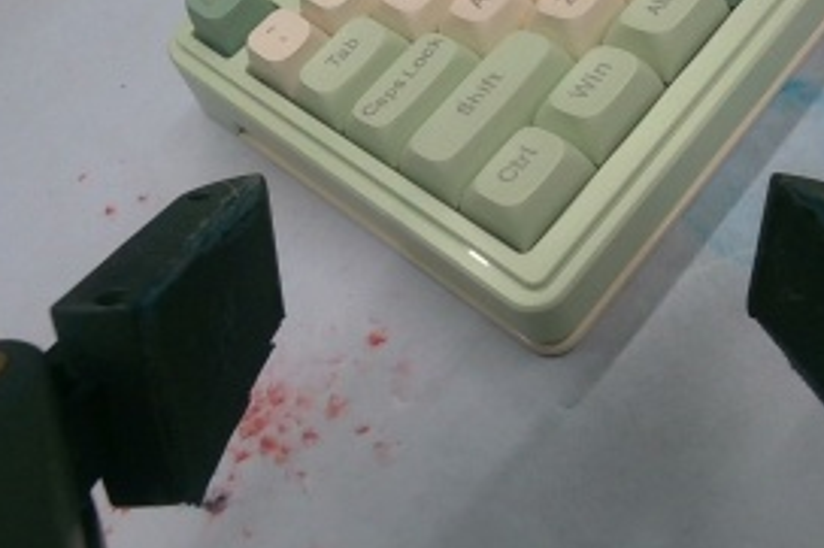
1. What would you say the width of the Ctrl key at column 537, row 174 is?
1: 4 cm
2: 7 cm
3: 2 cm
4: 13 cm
3
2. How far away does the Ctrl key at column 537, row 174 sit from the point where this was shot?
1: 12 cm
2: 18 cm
1
